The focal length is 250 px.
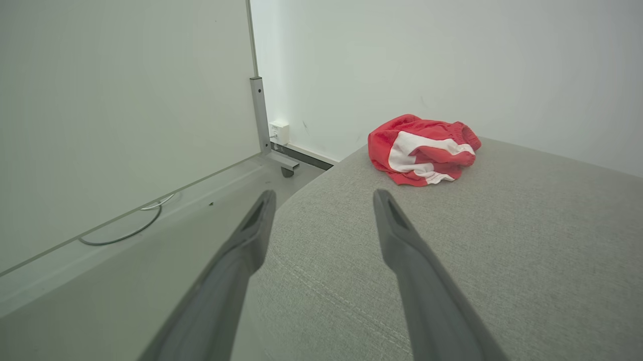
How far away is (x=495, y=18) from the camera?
1.779 ft

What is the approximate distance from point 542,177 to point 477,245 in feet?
0.65

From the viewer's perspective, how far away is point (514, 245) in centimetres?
25.4

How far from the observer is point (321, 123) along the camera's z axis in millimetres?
976

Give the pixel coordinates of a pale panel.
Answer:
(110, 110)

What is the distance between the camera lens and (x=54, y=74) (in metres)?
0.50

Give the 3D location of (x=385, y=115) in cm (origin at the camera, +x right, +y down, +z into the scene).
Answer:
(20.7, -25.1, 80.1)

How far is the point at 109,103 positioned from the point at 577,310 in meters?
0.93

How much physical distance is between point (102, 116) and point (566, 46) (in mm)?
1096

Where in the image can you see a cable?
(127,237)

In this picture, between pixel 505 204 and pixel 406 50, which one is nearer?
pixel 505 204

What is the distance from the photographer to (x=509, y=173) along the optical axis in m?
0.36

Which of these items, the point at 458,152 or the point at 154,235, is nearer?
the point at 458,152

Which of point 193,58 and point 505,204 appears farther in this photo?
point 193,58

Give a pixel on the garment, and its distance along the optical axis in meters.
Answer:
[422,149], 0.326 meters

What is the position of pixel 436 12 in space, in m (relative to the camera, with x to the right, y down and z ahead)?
(0.292, -0.459, 0.604)

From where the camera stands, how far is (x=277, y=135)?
1.13m

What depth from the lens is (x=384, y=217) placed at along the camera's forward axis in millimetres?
96

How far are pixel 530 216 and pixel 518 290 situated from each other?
0.11 metres

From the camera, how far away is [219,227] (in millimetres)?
793
